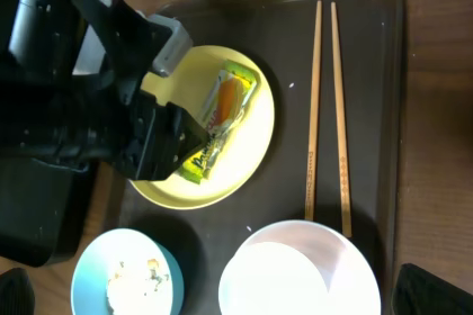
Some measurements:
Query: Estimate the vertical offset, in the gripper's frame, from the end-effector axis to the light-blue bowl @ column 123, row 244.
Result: 166mm down
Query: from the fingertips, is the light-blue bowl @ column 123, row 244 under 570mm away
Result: yes
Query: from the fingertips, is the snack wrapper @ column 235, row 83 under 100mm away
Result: no
